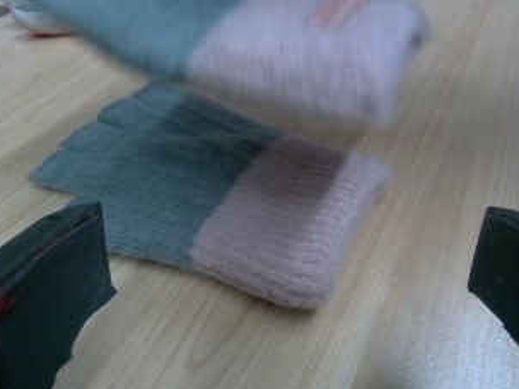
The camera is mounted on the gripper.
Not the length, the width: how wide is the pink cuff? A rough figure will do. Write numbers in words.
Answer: two inches
